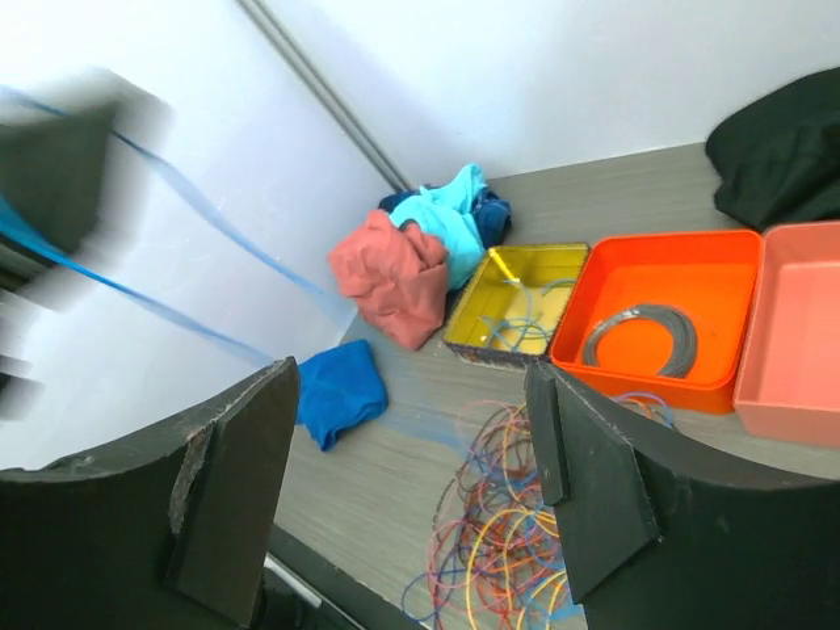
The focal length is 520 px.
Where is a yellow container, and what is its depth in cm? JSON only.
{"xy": [546, 269], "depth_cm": 72.8}
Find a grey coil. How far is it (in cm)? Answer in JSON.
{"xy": [677, 324], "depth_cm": 55.8}
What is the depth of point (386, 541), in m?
0.625
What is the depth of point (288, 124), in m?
0.924
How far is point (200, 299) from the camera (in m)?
0.836
